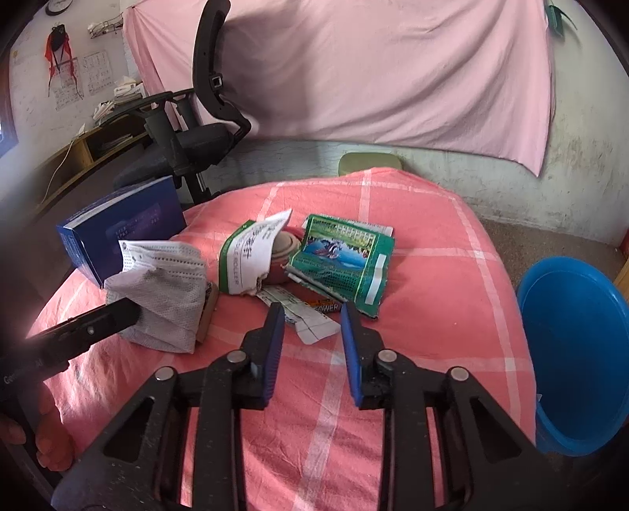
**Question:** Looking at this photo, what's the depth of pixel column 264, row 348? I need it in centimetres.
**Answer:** 8.2

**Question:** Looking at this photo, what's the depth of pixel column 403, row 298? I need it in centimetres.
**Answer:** 15.0

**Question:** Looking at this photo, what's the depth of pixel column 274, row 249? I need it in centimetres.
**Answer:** 16.6

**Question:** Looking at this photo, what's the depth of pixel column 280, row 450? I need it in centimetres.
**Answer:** 8.5

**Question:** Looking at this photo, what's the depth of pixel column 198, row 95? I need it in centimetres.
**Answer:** 53.7

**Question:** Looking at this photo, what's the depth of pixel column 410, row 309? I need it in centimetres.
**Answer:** 14.2

